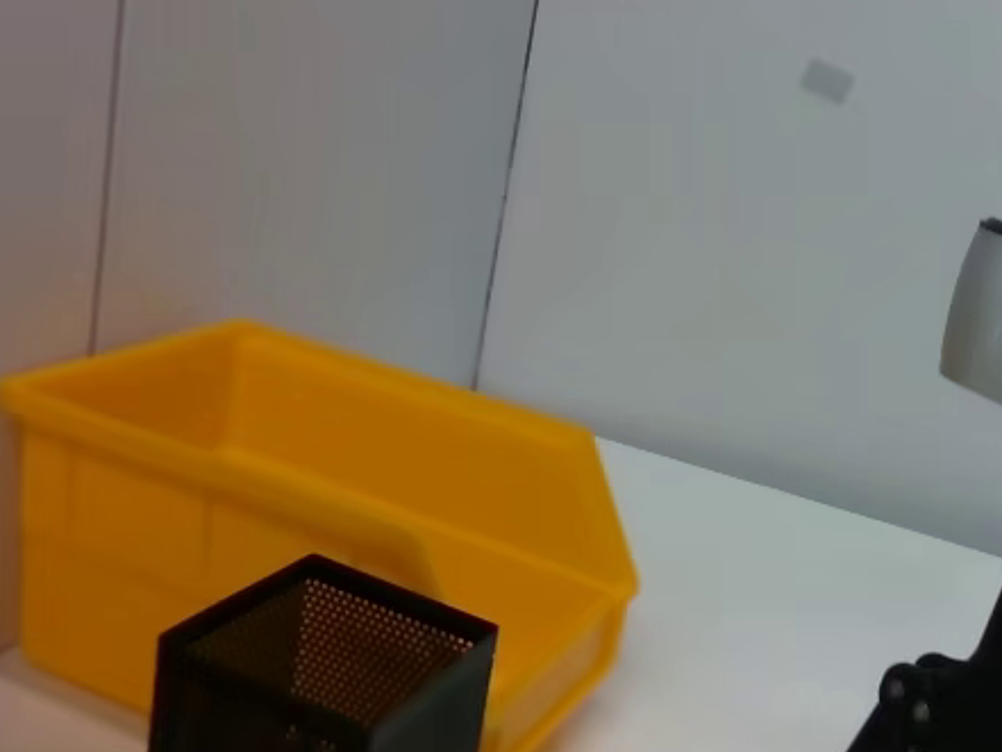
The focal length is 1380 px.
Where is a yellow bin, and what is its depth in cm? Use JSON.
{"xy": [203, 457], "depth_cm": 48.4}
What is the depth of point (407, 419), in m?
0.60
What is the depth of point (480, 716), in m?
0.43
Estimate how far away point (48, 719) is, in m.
0.52
